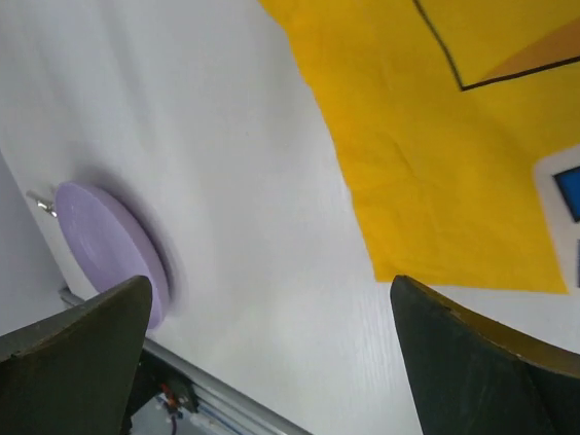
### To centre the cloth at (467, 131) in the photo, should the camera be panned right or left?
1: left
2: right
2

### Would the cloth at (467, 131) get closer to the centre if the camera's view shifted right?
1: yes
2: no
1

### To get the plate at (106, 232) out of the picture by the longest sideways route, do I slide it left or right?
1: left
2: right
2

